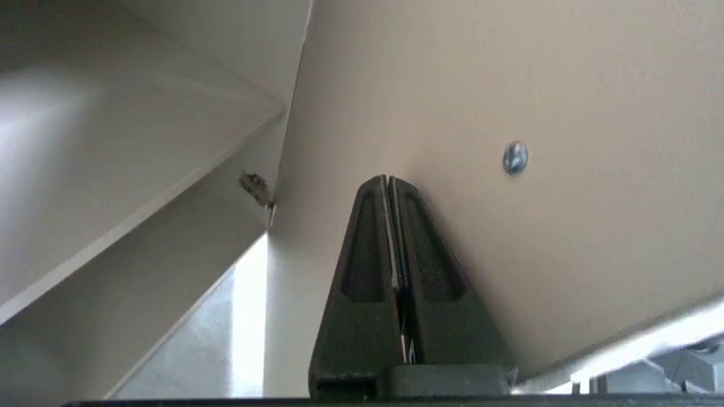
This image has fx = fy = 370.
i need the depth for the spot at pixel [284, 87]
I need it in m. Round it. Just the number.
0.45
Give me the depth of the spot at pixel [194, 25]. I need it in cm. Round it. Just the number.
43
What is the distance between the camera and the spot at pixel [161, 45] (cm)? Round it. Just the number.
43
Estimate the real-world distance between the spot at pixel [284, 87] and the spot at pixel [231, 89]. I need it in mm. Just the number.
62
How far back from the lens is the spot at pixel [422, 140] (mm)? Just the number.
133
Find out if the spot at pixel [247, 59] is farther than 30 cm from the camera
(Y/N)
Y
